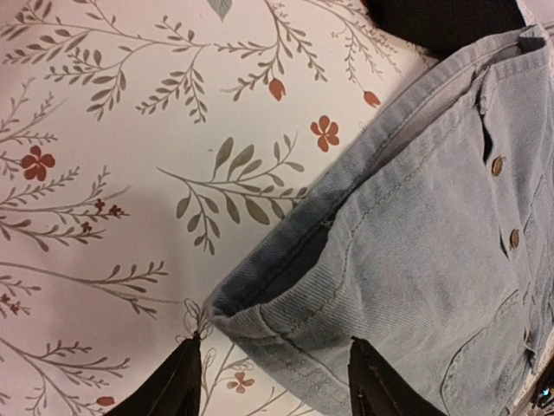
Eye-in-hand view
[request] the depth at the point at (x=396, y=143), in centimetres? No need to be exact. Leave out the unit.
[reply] 14
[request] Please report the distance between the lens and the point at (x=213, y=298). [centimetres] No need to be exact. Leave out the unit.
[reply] 12
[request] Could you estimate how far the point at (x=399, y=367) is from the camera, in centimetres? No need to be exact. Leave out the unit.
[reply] 15
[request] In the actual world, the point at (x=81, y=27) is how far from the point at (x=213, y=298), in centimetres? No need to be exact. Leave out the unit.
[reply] 13
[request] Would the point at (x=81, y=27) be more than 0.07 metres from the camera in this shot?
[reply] yes
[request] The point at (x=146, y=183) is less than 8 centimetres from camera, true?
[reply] no
